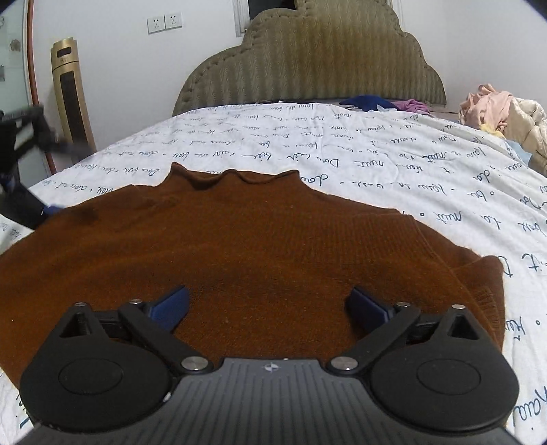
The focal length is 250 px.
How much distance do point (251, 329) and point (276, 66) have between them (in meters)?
1.350

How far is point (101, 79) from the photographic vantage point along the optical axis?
88.9 cm

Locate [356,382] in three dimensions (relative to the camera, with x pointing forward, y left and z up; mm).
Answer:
(49, -20, -35)

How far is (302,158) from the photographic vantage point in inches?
13.79

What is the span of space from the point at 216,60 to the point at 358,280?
1.262m

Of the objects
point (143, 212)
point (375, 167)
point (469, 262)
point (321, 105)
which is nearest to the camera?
point (469, 262)

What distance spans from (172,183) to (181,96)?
1024 millimetres

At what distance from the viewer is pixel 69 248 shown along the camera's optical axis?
0.196 meters

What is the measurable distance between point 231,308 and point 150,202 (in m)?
0.178

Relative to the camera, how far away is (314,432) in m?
0.036

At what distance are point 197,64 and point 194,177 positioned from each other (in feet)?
3.625

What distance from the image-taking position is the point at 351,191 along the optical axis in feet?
0.883

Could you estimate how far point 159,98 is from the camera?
1062 mm

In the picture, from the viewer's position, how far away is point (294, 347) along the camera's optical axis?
11.7cm

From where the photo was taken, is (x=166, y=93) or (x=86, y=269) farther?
(x=166, y=93)

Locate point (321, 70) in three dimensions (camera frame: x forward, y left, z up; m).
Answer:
(1.219, -0.291, 0.895)

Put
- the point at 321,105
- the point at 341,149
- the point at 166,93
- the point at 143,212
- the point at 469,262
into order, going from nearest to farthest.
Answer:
1. the point at 469,262
2. the point at 143,212
3. the point at 341,149
4. the point at 321,105
5. the point at 166,93

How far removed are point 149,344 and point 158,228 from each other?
174mm

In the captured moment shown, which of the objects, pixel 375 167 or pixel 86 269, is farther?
pixel 375 167

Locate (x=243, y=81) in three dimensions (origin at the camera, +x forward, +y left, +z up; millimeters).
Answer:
(1127, 133, 742)

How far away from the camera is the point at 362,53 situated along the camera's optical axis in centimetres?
122.4

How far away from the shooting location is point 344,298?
0.466 feet

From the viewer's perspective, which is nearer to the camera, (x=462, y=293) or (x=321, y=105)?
(x=462, y=293)
